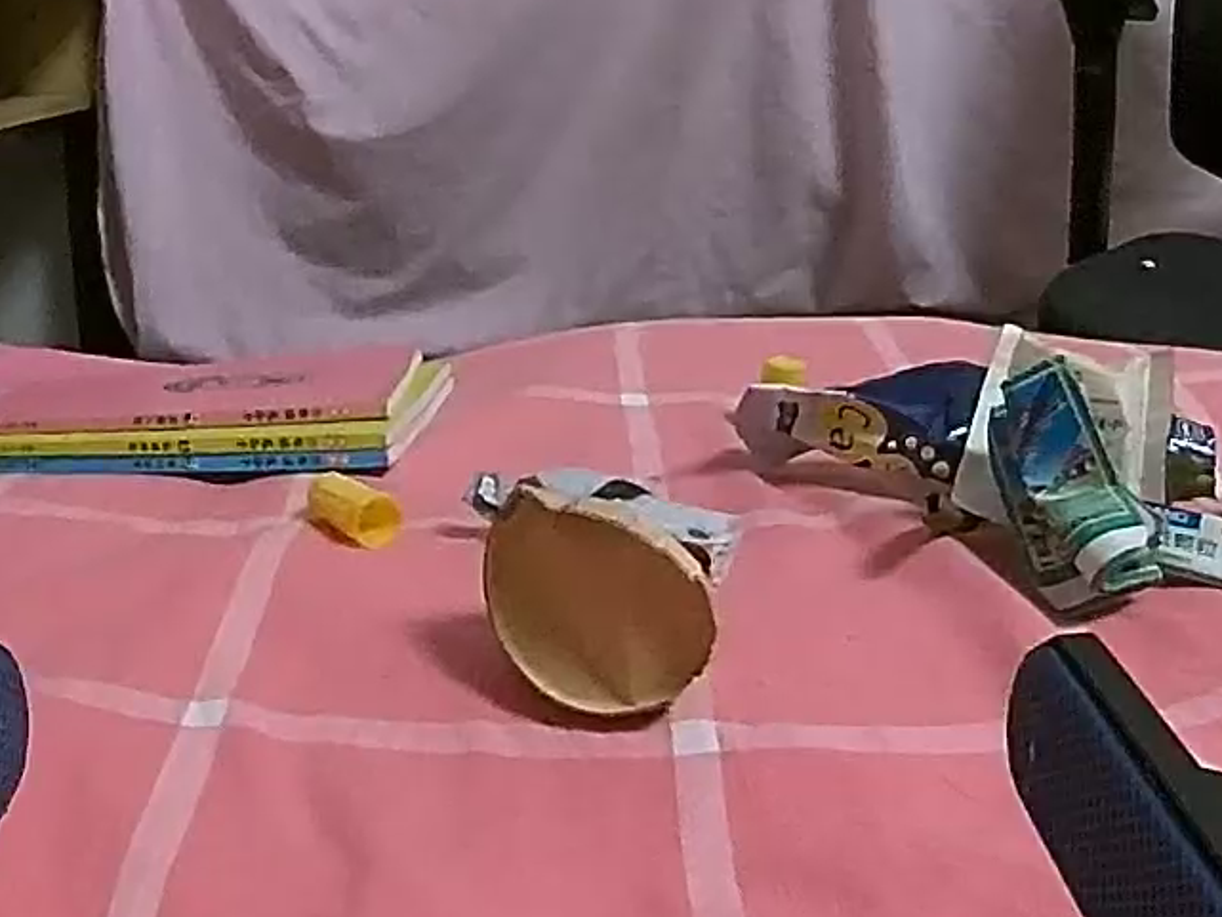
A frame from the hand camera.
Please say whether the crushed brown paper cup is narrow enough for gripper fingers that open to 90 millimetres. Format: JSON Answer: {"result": true}
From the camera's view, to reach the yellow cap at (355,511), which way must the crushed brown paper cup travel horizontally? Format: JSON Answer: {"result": "left"}
